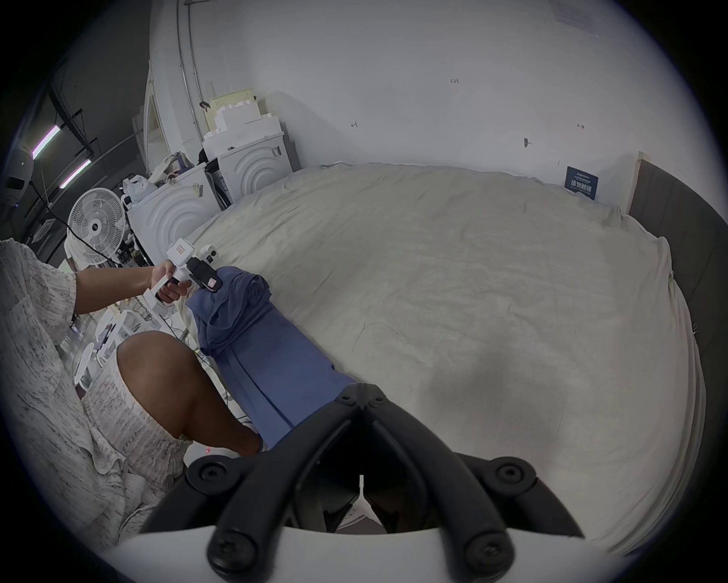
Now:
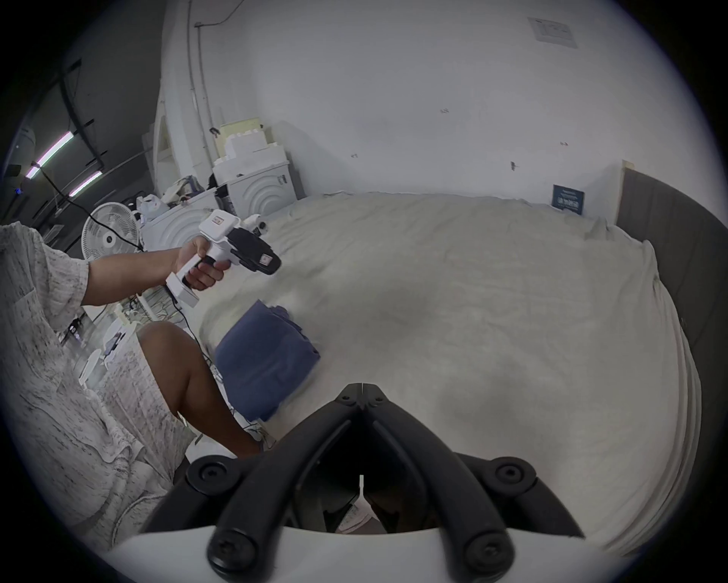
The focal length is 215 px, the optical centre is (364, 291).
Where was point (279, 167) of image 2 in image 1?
[273, 138]
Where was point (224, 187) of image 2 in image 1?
[215, 161]
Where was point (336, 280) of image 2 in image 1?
[337, 258]
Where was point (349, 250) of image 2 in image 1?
[351, 224]
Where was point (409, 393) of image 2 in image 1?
[429, 399]
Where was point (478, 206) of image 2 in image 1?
[489, 181]
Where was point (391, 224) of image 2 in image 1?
[397, 196]
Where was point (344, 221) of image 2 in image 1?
[344, 192]
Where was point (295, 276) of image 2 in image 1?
[289, 252]
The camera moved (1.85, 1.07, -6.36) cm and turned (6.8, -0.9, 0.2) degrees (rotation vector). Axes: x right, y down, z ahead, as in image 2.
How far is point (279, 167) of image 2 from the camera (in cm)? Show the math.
Same point in image 1: (273, 138)
Lens distortion: too large to triangulate
Depth ~ 142.9 cm
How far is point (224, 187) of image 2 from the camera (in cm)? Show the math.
Same point in image 1: (215, 161)
Lens distortion: too large to triangulate
Depth ~ 116.3 cm
